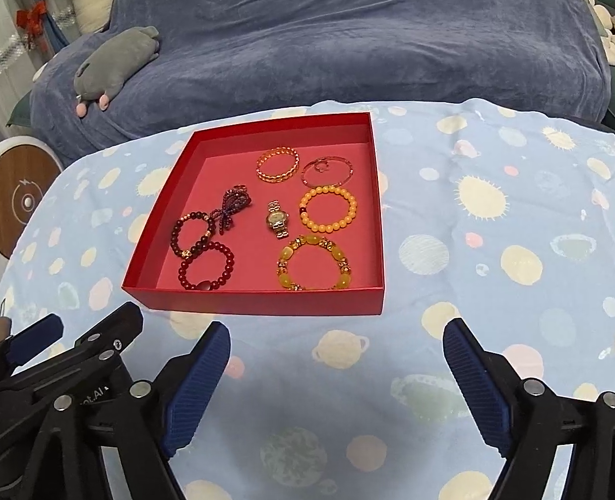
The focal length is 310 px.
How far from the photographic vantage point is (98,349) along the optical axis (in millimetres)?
98

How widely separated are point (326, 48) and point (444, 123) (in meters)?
0.553

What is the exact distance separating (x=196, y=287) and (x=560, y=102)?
1135 millimetres

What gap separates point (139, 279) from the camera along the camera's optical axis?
283 millimetres

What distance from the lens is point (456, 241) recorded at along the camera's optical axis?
0.907 feet

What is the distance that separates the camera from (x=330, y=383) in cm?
22.6

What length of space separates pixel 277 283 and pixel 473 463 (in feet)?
0.758

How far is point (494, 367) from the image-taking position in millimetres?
73

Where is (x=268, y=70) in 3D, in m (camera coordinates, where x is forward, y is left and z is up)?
(0.775, 0.124, 0.514)

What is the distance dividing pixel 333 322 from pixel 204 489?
0.616 feet

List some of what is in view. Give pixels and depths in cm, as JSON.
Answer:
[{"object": "dark blue throw", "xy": [336, 20], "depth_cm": 86.8}, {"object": "shallow red tray", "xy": [256, 301], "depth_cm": 24.5}, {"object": "pale blue cloth", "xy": [534, 234], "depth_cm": 26.2}, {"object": "gold watch", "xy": [276, 220], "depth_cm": 31.4}]

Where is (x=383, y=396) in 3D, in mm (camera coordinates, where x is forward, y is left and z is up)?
(212, -56, -113)

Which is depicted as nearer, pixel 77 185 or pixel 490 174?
pixel 490 174

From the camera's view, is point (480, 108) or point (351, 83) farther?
point (351, 83)

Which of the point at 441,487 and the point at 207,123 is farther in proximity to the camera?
the point at 207,123

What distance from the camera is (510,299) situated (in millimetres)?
231

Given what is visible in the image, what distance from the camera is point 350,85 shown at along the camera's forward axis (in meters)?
0.774

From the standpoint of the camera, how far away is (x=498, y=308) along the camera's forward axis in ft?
0.754
